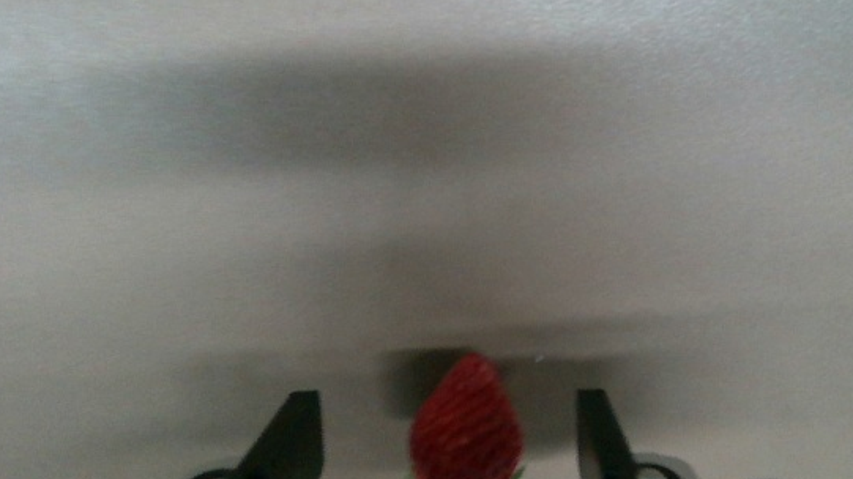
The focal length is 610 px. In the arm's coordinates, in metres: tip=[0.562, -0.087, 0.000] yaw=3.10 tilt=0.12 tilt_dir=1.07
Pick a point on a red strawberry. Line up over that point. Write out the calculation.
Red strawberry: at (465, 438)
Going straight down, the gripper lands at: (449, 410)
Offset right in the image ≈ 0.005 m
Offset up in the image ≈ 0.002 m
Image right, in the arm's axes = (cos(yaw), sin(yaw)) = (cos(3.10), sin(3.10)) = (-0.999, 0.042)
Image up, in the arm's axes = (-sin(yaw), cos(yaw)) = (-0.042, -0.999)
Move = offset right × image right + offset up × image up = 0.005 × (-0.999, 0.042) + 0.002 × (-0.042, -0.999) = (-0.005, -0.002) m
New position = tip + move = (0.562, -0.087) + (-0.005, -0.002) = (0.557, -0.089) m
Length of the move = √((-0.005)² + (-0.002)²) = 0.005 m
Lined up before the move (within 0.02 m)? 0.005 < 0.02, so yes
